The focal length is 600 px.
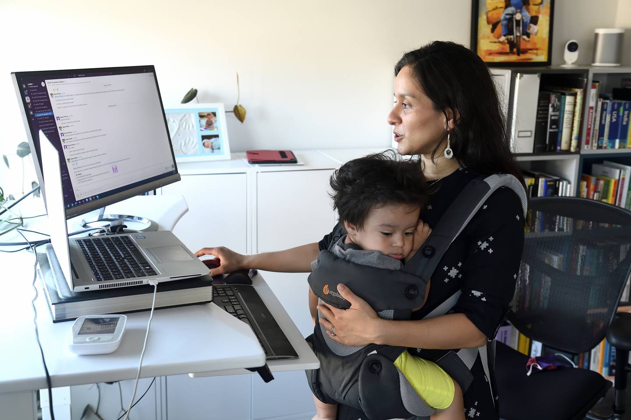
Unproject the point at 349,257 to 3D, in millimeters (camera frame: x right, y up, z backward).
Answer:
(74, -103, -1301)

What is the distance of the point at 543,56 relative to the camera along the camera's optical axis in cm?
296

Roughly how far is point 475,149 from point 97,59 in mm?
1733

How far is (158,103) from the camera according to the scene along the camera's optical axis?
73.2 inches

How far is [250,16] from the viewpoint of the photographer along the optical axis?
8.57 feet

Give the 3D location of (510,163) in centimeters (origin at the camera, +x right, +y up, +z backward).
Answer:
(46, 11, -142)

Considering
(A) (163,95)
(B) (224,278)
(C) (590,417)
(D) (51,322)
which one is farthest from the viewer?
(A) (163,95)

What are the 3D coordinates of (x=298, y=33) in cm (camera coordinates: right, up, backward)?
(-8, 80, -269)

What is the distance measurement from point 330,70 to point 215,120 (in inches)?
23.8

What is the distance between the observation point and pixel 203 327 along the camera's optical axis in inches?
44.2

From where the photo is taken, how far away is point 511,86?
267 centimetres

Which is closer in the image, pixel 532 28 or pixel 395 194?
pixel 395 194

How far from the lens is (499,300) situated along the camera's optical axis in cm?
126

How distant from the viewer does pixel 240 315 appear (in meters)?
1.26

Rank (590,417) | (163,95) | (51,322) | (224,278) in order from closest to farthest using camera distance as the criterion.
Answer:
(51,322), (224,278), (590,417), (163,95)

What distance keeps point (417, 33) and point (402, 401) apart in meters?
2.07

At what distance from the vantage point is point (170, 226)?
1.77 meters

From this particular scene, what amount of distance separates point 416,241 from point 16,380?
81 centimetres

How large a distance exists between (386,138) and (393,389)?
1.89 metres

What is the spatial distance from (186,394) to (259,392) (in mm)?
319

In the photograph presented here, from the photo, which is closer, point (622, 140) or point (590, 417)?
point (590, 417)

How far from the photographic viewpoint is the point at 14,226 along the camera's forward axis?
1.72 metres
